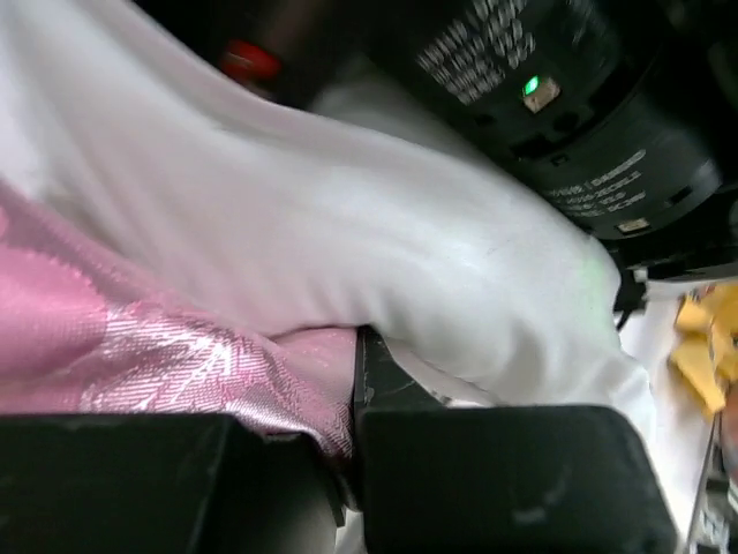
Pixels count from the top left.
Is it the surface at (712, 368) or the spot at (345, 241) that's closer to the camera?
The spot at (345, 241)
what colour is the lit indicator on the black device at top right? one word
Green
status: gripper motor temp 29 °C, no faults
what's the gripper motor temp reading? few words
29 °C
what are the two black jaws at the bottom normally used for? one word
Gripping
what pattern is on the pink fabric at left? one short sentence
It has a shiny, leaf-like woven pattern.
